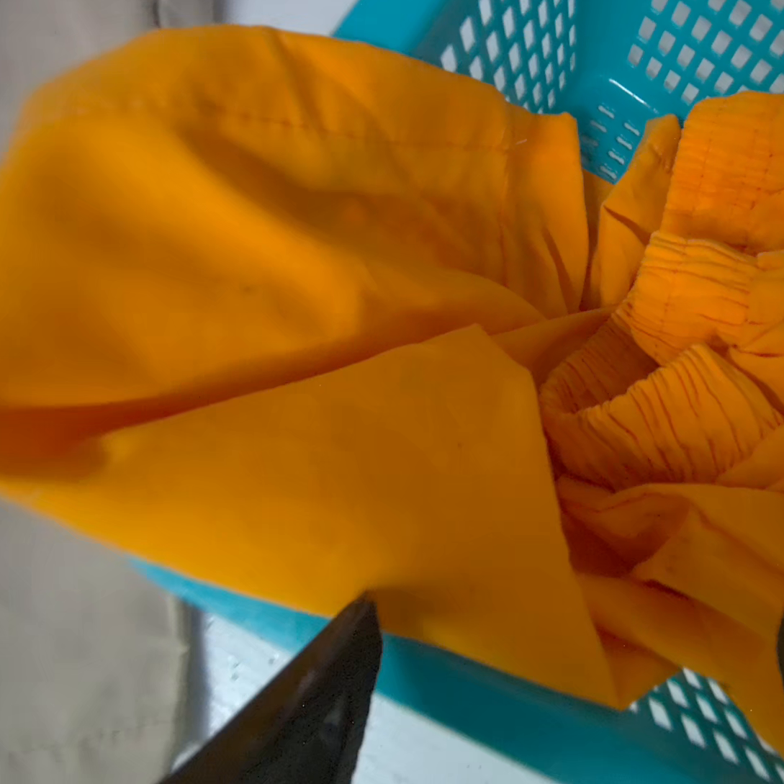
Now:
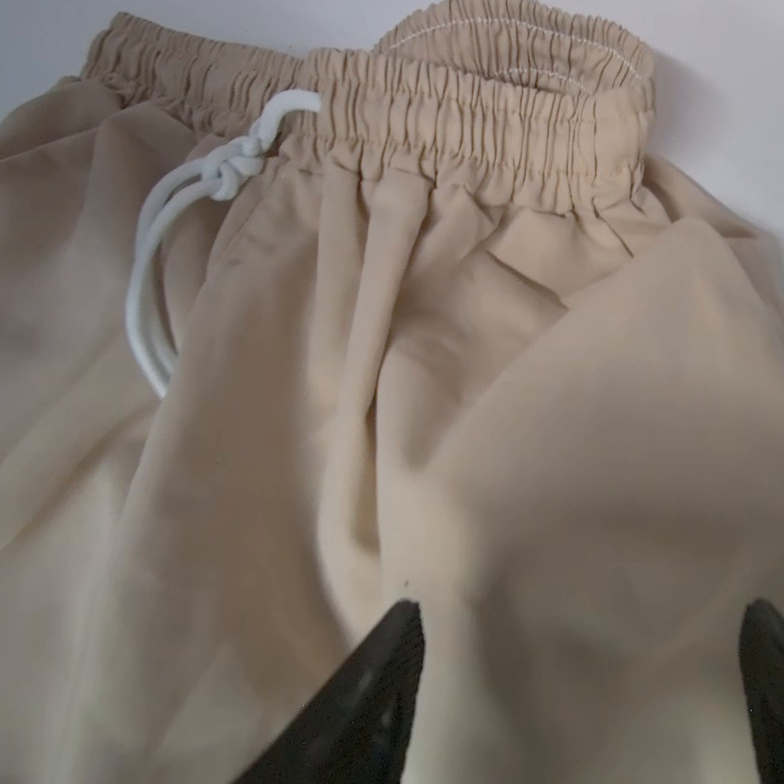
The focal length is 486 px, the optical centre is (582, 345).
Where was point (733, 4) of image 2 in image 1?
out of view
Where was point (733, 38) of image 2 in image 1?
out of view
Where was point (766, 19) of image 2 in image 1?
out of view
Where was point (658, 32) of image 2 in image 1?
out of view
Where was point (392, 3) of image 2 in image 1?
out of view
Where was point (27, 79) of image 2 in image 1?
out of view
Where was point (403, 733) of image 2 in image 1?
on the gripper
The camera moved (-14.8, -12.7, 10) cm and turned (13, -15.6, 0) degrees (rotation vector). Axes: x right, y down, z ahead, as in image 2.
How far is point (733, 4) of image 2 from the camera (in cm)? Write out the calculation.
Same point in image 1: out of view, so can't triangulate
Depth: about 25.8 cm
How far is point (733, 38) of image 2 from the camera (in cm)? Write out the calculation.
Same point in image 1: out of view, so can't triangulate
Depth: about 25.0 cm
